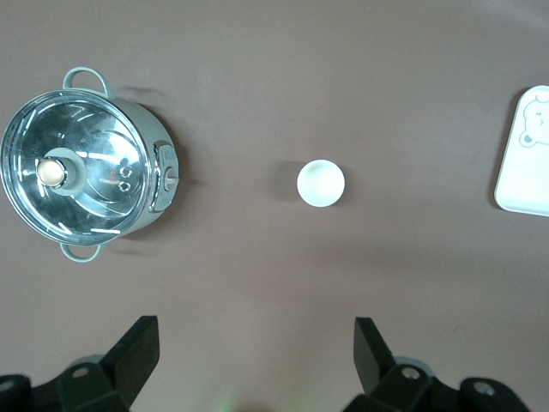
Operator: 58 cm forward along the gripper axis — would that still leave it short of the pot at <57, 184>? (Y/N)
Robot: N.
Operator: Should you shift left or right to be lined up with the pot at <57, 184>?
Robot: Left.
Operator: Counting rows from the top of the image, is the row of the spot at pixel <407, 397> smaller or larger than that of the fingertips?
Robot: Larger.
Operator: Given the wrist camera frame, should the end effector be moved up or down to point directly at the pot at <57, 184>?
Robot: Up.
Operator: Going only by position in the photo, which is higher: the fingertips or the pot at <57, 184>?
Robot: The pot at <57, 184>.
